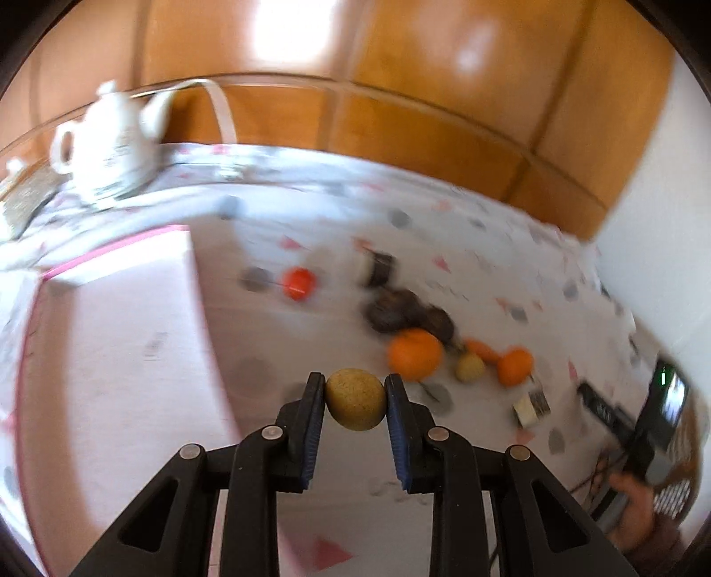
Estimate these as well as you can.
1. A gripper starting at the camera moves straight at a fixed speed. Which of the red fruit at (300, 281) or the small round yellow-beige fruit at (356, 403) takes more time to reach? Answer in JSON.
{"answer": "the red fruit"}
2. If this photo were flipped horizontally, left to right, would the red fruit at (300, 281) be on the right or left side of the bigger orange fruit at (413, 351)? Answer in JSON.
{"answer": "right"}
3. Suppose the bigger orange fruit at (413, 351) is moved to where the red fruit at (300, 281) now sits. Which way does it go in the image, right or left? Answer in JSON.
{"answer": "left"}
4. Does `assert z(the red fruit at (300, 281)) <= z(the small round yellow-beige fruit at (356, 403))` pass, with z the distance along the camera's optical axis? Answer in JSON.
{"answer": "no"}
